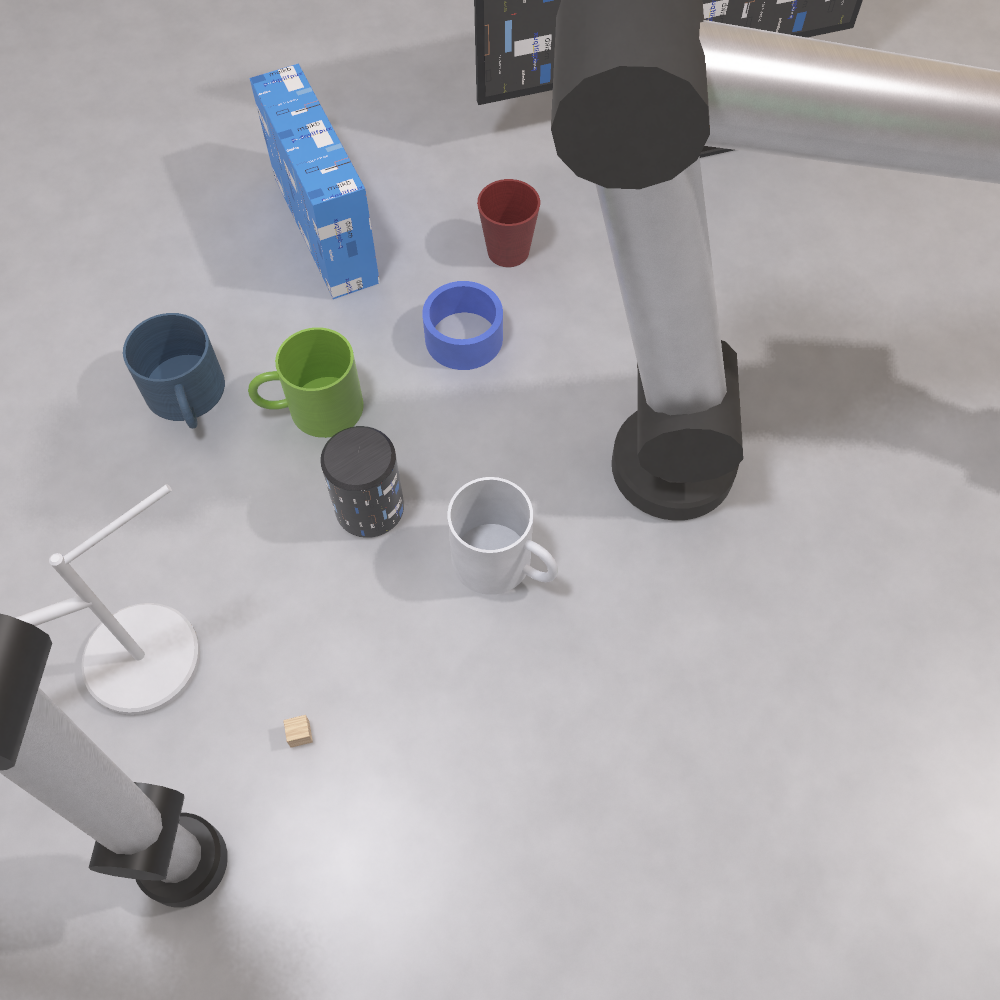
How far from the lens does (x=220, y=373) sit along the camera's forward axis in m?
1.187

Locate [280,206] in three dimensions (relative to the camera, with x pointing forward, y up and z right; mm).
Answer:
(1336, 373, -279)

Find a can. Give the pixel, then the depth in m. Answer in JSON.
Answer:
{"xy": [363, 481], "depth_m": 1.018}

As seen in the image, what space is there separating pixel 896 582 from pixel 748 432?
0.226 metres

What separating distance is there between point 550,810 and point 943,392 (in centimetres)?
65.5

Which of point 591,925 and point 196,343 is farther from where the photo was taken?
point 196,343

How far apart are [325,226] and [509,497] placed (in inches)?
14.80

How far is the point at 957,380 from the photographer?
1.207 meters

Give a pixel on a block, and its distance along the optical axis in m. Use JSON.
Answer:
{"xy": [298, 731], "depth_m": 0.991}

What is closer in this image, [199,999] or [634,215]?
[634,215]

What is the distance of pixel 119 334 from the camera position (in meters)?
1.240

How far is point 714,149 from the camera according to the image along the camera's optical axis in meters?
1.370

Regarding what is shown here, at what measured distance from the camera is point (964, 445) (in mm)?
1165

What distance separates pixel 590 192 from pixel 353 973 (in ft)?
3.103

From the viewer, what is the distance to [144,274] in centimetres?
128.3

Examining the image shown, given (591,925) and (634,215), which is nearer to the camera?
(634,215)

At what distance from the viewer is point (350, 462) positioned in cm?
102.8

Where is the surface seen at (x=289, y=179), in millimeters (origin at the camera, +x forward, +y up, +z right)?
(1225, 373, -245)

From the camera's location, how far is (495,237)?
48.68 inches
